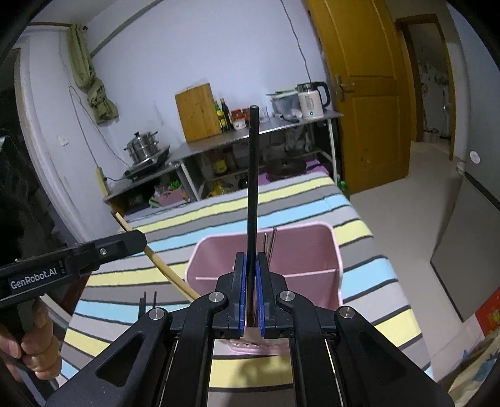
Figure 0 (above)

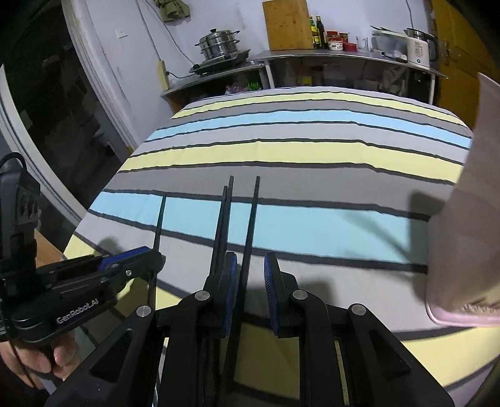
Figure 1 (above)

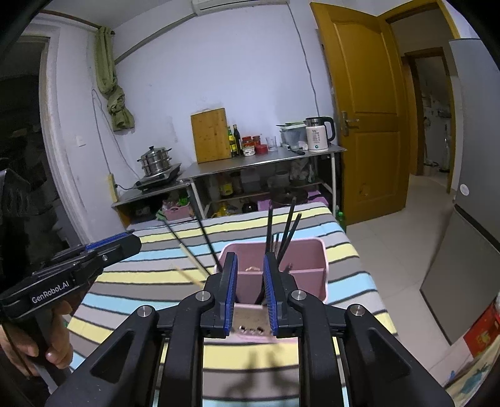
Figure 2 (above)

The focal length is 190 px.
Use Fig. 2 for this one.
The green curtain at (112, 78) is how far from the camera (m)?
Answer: 1.06 m
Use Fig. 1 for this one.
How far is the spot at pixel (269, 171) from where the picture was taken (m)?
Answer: 0.20 m
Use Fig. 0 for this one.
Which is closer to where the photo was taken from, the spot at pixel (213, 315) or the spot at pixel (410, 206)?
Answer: The spot at pixel (213, 315)
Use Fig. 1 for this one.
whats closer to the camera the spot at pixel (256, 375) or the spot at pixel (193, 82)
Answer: The spot at pixel (256, 375)
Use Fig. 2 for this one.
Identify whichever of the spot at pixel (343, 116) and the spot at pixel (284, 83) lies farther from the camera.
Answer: The spot at pixel (284, 83)
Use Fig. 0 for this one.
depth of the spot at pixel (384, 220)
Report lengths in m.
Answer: 1.16 m
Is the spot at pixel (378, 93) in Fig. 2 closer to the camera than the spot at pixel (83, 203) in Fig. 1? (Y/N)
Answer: Y
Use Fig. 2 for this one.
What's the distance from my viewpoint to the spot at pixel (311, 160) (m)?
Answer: 1.55 m
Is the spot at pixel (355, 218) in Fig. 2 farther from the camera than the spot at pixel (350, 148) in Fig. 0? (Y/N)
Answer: Y
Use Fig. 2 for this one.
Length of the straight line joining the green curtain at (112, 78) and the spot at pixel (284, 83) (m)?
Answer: 1.52 m
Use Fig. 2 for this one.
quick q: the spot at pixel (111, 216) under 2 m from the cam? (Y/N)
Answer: Y
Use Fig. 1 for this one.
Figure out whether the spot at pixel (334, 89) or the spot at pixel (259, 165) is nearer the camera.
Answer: The spot at pixel (259, 165)
